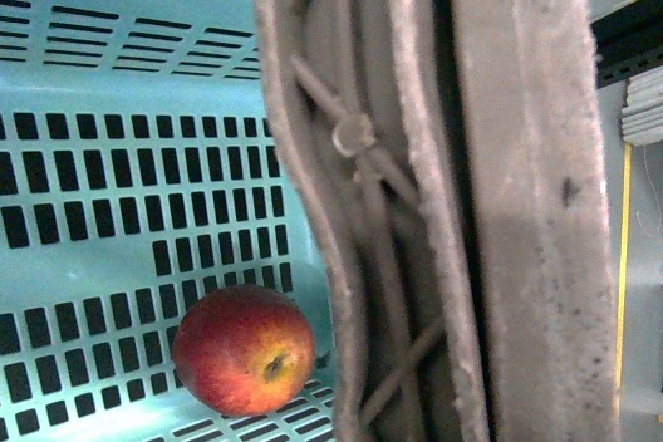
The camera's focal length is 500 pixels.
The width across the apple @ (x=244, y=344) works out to 6.9 cm.
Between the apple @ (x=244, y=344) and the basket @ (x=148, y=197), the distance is 10.5 cm.
